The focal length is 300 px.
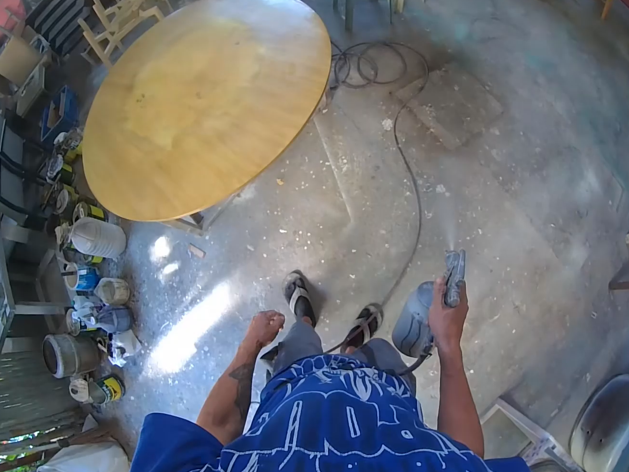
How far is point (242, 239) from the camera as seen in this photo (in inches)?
55.04

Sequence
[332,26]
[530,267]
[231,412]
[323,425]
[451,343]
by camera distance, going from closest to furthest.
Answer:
1. [323,425]
2. [231,412]
3. [451,343]
4. [530,267]
5. [332,26]

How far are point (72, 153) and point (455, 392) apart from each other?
8.174 feet

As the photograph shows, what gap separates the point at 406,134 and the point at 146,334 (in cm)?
175.0

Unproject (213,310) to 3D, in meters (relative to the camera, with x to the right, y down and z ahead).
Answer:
(-0.504, 0.371, 1.370)

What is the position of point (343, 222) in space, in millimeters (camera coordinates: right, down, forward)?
(131, -61, 1330)

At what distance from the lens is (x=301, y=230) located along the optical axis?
1.35m

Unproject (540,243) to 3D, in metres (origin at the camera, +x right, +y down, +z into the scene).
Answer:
(1.129, 0.046, 1.159)

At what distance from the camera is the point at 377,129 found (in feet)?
4.51

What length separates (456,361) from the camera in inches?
15.45

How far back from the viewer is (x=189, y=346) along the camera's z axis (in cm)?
135.0

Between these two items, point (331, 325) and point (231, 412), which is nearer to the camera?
point (231, 412)

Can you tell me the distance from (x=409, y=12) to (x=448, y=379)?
6.563 feet

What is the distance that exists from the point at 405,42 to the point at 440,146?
2.341 ft

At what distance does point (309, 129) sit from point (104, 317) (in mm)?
1458

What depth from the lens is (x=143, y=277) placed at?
1.42m

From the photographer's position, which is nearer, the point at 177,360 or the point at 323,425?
the point at 323,425

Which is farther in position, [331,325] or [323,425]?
[331,325]

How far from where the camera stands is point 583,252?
110.3 centimetres

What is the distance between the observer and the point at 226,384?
1.361 feet

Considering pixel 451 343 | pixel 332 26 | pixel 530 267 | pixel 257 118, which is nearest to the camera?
pixel 451 343

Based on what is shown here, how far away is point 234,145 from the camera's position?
854 millimetres

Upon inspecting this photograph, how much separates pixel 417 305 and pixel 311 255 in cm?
82.3
